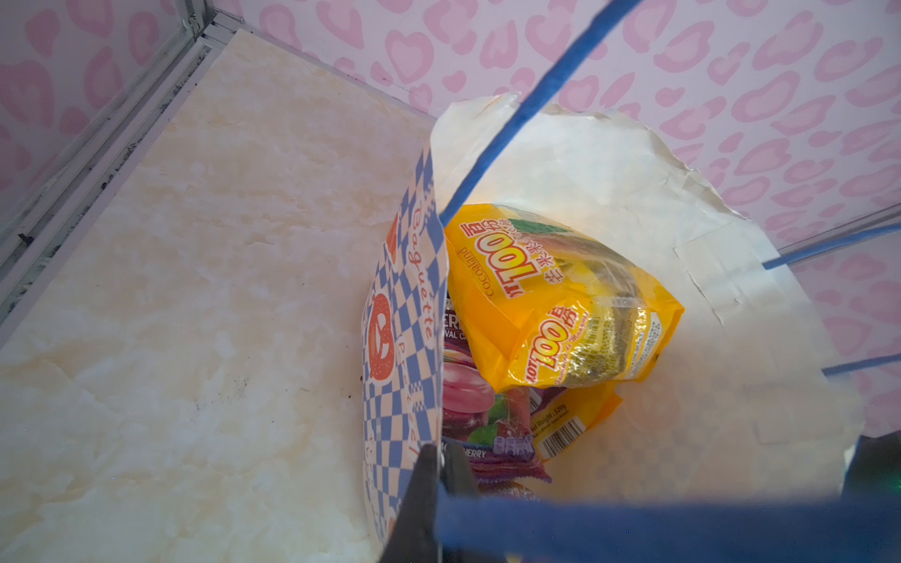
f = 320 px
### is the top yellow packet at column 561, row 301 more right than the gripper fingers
yes

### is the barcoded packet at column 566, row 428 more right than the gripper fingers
yes

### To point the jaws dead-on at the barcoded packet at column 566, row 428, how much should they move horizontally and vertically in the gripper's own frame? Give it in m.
right 0.114, down 0.146

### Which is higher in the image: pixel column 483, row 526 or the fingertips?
the fingertips

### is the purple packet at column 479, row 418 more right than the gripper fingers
yes

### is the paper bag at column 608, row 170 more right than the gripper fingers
yes

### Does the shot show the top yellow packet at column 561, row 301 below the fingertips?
no

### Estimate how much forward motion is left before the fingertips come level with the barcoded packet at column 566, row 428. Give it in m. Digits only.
0.131

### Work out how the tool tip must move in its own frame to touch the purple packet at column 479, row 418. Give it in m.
right 0.029, down 0.092, forward 0.095

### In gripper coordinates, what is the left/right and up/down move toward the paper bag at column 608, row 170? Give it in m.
right 0.124, up 0.053

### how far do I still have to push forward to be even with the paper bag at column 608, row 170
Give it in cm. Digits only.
17.2

